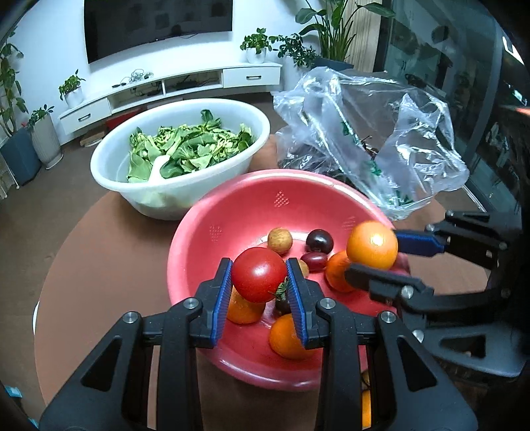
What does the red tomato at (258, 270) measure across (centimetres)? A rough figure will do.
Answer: 3 cm
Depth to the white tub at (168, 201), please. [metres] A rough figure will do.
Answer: 0.19 m
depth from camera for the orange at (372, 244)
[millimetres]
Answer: 111 mm
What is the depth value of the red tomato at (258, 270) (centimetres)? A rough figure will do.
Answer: 10 cm
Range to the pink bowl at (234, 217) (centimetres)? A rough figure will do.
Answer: 20 cm
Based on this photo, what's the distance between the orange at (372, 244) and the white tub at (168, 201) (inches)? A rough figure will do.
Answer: 7 in
